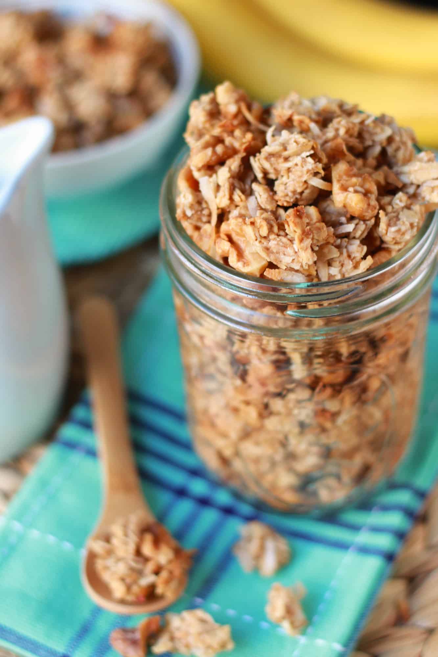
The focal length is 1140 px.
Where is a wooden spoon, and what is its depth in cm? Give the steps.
Position in the image: (112, 449)
Endpoints: (99, 297), (128, 612)
Apparent span = √((128 − 99)² + (612 − 297)²) = 316 px
Real span ≈ 11.0 cm
Distance = focal length × real span / apparent span = 1140 × 11.0 / 316 = 39.7 cm
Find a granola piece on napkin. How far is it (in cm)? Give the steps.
Position in the image: (262, 549)
Endpoints: (240, 532), (284, 565)
Apparent span = √((284 − 240)² + (565 − 532)²) = 55 px
Real span ≈ 1.8 cm
Distance = focal length × real span / apparent span = 1140 × 1.8 / 55 = 37.3 cm
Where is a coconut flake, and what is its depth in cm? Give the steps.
Position in the image: (209, 197)
Endpoints: (203, 175), (215, 224)
Apparent span = √((215 − 203)² + (224 − 175)²) = 50 px
Real span ≈ 1.4 cm
Distance = focal length × real span / apparent span = 1140 × 1.4 / 50 = 31.9 cm
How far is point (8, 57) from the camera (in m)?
0.495
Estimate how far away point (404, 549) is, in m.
0.376
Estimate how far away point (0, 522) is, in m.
0.381
